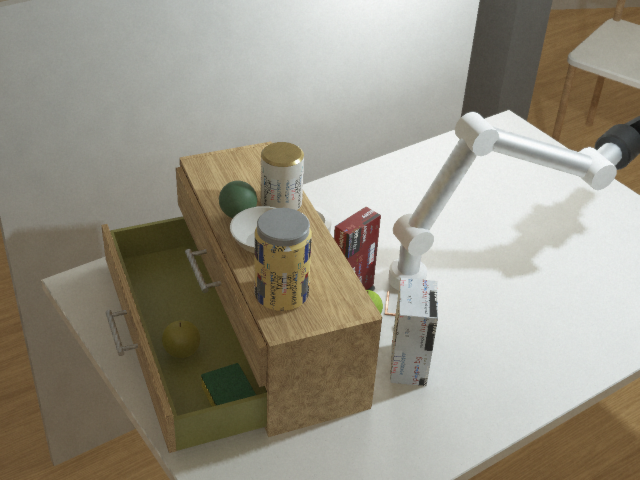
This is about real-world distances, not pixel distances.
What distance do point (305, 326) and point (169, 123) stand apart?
741mm

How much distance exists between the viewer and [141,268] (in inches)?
71.96

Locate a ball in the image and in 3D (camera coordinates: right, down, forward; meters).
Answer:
(237, 198), at (-0.140, -0.070, 1.595)

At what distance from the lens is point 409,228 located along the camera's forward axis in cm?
175.2

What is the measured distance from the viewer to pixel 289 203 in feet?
5.372

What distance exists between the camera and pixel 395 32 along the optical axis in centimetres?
224.3

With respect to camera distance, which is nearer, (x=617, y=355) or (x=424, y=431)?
(x=424, y=431)

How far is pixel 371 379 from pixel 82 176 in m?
0.791

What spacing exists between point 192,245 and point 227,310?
33.8 cm

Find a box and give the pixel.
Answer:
(360, 243)

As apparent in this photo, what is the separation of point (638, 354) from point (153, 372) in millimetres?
877

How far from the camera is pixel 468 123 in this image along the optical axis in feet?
5.490

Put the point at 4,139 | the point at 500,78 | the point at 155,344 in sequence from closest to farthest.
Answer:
the point at 155,344
the point at 4,139
the point at 500,78

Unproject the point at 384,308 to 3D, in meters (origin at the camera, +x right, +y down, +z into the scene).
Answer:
(0.123, 0.130, 1.787)

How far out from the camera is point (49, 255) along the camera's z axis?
6.597 feet

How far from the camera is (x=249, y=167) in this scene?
1.764m

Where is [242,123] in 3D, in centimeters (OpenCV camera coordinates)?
(-17.5, -26.3, 212.2)

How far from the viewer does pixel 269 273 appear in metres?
1.414

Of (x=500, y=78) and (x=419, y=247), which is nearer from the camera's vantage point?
(x=419, y=247)
